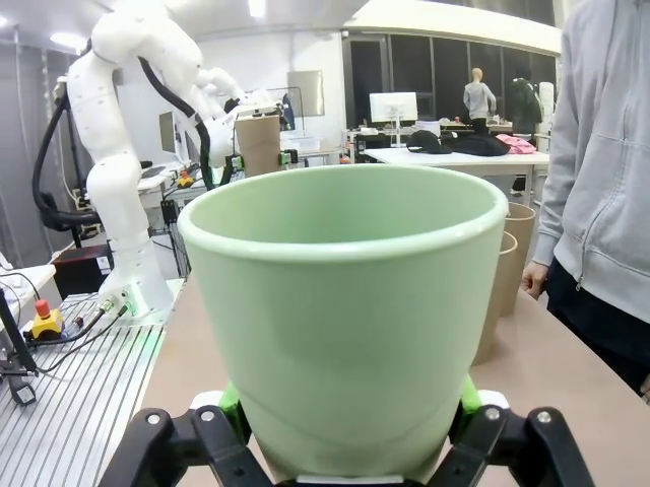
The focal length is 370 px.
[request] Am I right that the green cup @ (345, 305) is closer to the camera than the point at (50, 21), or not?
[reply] yep
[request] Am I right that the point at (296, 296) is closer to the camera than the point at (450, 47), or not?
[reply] yep
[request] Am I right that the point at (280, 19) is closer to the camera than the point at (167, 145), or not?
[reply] nope
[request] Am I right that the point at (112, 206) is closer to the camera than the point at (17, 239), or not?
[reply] yep
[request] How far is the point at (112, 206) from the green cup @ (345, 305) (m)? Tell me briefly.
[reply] Best guess: 0.82m.
